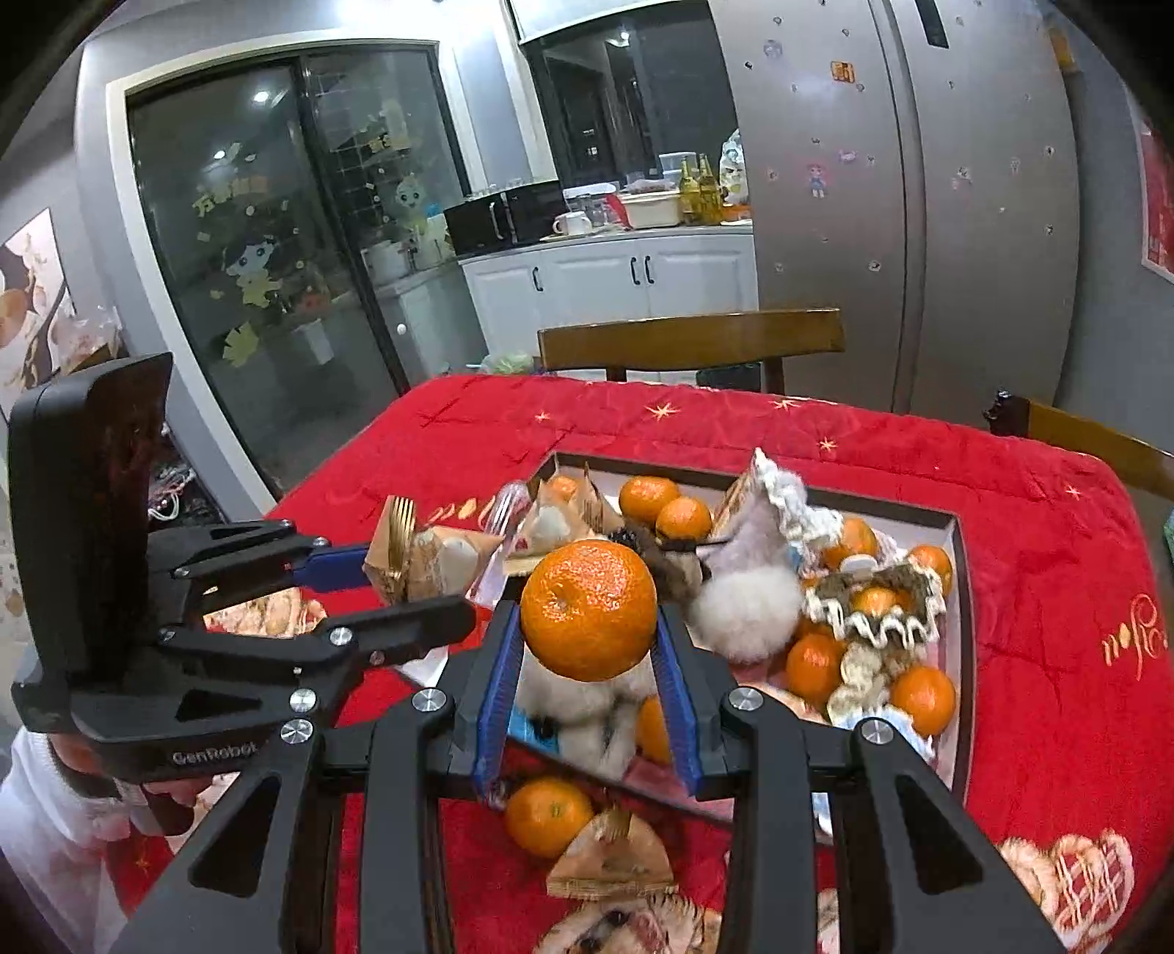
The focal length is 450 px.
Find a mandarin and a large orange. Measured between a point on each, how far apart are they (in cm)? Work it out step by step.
Mandarin: pixel (682, 518), depth ≈ 27.8 cm
Large orange: pixel (642, 494), depth ≈ 30.5 cm
Difference in the image plane ≈ 2.7 cm
Depth difference = 30.5 - 27.8 = 2.7 cm
Total distance = √(difference in the image plane² + depth difference²) = √(2.7² + 2.7²) = 3.8 cm
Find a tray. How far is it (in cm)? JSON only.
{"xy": [910, 525], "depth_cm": 24.6}
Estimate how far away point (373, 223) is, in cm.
152.5
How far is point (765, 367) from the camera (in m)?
0.72
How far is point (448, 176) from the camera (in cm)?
178.3
